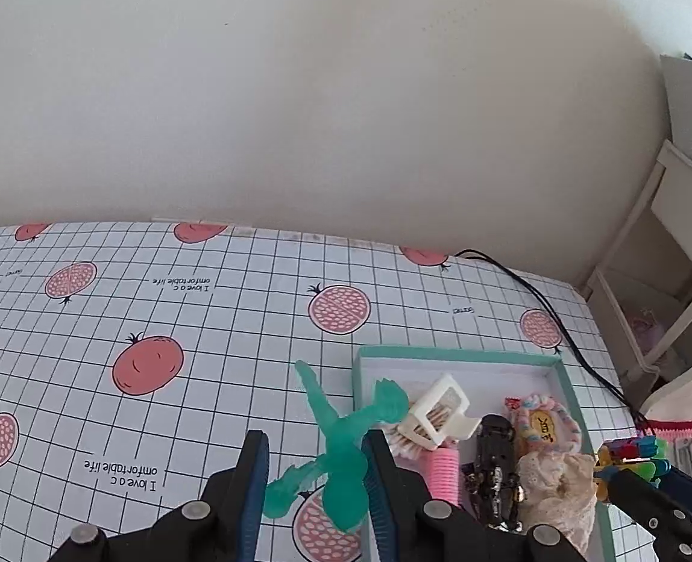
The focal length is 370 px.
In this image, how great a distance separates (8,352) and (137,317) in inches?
6.44

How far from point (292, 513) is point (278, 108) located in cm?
44.7

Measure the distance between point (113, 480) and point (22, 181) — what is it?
56.0 centimetres

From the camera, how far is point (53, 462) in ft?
0.682

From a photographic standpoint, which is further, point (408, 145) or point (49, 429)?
point (408, 145)

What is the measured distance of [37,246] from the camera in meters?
0.394

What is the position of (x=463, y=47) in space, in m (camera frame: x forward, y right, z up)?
(0.377, 0.149, 0.295)

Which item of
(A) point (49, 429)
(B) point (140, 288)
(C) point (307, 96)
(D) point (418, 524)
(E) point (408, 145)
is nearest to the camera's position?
(D) point (418, 524)

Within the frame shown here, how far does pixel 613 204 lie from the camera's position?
49.5 centimetres

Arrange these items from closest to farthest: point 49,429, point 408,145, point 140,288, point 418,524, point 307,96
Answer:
point 418,524 → point 49,429 → point 140,288 → point 307,96 → point 408,145

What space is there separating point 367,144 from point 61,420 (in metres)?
0.471

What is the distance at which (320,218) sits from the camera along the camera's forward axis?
54.4 centimetres

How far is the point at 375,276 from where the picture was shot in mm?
436

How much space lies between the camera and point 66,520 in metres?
0.177

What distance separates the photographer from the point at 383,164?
49.0cm

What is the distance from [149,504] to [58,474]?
90 millimetres

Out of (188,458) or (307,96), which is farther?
(307,96)

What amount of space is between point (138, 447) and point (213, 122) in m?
0.401

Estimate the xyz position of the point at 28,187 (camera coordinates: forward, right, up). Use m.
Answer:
(0.455, -0.536, 0.198)

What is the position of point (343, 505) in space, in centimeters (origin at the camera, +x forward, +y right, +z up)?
(10.8, 0.1, -7.5)

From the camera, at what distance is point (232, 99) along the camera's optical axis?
0.424 meters

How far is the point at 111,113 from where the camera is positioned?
1.348 feet
